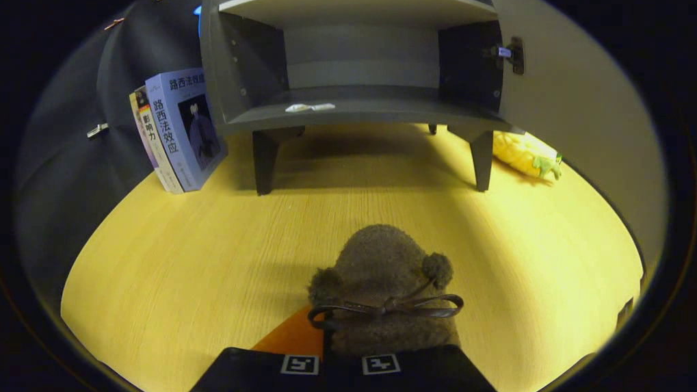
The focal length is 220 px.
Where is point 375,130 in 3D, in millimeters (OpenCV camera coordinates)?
(65, -183, 520)

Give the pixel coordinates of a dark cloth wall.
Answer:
(71,155)

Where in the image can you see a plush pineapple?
(526, 155)

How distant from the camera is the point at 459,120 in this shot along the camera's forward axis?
0.211 m

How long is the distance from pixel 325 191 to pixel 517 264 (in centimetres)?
26.2

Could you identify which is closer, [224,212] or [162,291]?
[162,291]

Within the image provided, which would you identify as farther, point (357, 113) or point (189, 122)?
point (189, 122)

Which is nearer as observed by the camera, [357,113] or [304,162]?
[357,113]

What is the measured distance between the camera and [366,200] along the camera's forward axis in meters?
0.284

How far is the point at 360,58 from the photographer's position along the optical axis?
0.385 metres

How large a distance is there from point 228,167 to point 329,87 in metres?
0.272

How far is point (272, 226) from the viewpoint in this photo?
0.822 feet

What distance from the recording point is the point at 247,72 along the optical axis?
0.257 m

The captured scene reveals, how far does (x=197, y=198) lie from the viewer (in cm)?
31.9

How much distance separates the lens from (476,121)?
0.208 metres

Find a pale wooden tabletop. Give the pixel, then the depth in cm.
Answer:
(187, 257), 20.7 cm

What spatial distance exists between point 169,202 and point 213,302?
0.271 metres

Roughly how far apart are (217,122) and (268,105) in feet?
0.297

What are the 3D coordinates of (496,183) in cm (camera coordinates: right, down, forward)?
(23.8, -2.5, 30.3)

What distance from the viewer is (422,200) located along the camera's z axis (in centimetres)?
27.7
